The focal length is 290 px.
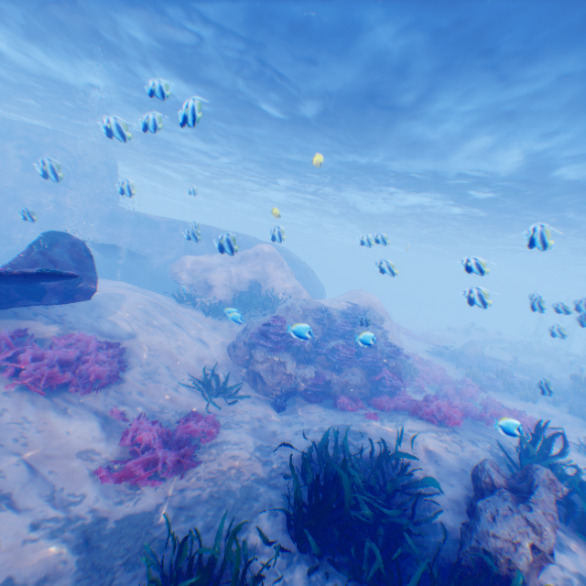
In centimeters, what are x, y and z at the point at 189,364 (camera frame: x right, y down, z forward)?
(-369, 257, 1048)

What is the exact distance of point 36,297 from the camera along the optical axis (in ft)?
23.9

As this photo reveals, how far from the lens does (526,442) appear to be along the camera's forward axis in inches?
281

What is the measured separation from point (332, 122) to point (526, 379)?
2030 centimetres

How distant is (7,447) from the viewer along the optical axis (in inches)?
197

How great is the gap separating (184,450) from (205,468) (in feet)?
1.95

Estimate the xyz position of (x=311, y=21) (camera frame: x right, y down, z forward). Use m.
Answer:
(0.62, -8.93, 9.63)

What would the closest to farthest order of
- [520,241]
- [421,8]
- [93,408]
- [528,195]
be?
[93,408]
[421,8]
[528,195]
[520,241]

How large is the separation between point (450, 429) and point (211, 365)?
323 inches

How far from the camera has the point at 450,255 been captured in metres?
54.8

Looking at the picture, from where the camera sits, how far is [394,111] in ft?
44.6

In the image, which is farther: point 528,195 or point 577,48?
point 528,195

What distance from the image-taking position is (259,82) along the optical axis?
13.6 m

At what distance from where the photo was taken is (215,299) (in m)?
16.4

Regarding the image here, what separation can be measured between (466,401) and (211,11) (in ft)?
57.6

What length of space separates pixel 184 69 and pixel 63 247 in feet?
36.3

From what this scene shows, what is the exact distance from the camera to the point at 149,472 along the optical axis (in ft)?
18.9

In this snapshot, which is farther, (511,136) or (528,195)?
(528,195)

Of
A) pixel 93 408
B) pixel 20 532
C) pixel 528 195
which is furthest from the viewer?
pixel 528 195

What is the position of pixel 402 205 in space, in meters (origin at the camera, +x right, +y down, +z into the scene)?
(10.67, -8.53, 28.58)

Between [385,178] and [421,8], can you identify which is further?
[385,178]

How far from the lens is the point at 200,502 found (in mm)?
5246

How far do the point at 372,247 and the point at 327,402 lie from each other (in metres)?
60.8
